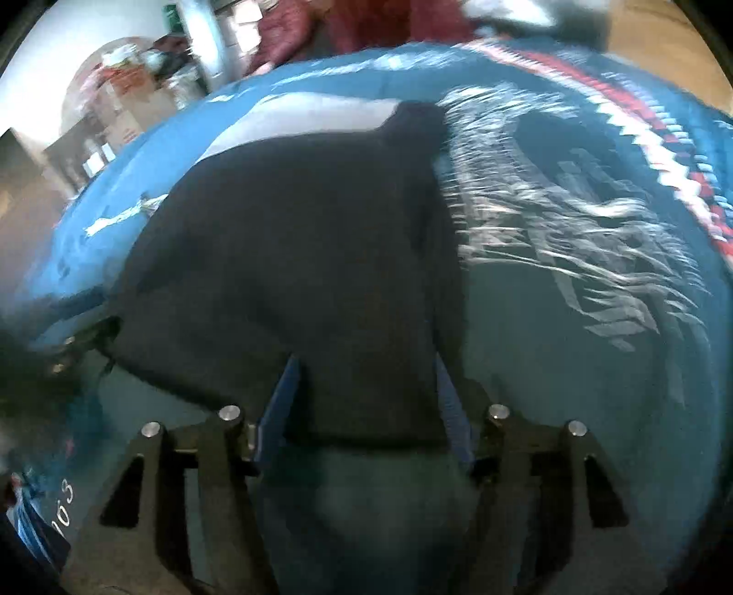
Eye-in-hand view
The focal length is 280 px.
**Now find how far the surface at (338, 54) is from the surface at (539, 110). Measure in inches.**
51.2

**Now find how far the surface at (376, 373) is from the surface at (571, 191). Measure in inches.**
6.5

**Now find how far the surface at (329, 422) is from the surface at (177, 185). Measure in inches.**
10.2

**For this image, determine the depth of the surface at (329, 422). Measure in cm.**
9.8

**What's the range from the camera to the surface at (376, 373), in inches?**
4.1

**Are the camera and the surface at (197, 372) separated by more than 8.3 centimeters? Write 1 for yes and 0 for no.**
1

